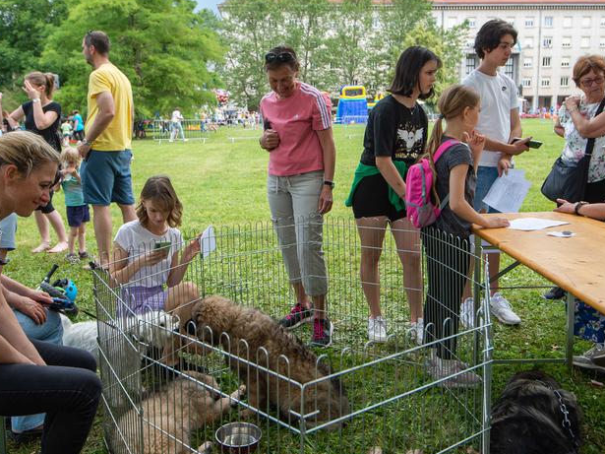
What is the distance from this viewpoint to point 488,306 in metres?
2.03

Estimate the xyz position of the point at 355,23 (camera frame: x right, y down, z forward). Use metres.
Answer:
(6.12, -23.45, 60.66)

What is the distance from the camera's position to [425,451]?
8.76 feet

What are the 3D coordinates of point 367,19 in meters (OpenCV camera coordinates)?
(7.43, -23.74, 60.22)

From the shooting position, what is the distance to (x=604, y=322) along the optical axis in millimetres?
3935

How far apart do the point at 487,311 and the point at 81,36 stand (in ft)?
102

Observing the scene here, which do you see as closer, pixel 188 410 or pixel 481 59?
pixel 188 410

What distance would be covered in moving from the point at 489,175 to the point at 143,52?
95.4 feet

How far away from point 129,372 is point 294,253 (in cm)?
177

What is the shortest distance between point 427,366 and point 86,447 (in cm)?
190

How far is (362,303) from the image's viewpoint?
4689 millimetres

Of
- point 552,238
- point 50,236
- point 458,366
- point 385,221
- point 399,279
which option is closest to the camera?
point 458,366

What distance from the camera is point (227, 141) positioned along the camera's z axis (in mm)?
24931

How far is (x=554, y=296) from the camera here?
16.5 ft

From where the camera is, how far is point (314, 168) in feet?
13.0

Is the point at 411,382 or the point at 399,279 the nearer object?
the point at 411,382

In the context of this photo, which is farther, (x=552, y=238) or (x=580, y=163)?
(x=580, y=163)

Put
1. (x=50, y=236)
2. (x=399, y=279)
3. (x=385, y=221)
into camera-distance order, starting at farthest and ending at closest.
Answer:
(x=50, y=236) → (x=399, y=279) → (x=385, y=221)

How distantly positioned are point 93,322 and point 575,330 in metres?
3.54

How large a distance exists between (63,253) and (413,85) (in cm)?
472

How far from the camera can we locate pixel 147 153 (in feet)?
65.2

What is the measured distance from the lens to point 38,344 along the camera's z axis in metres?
2.60

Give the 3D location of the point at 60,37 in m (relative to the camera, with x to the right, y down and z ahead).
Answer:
(-12.98, -10.15, 28.46)
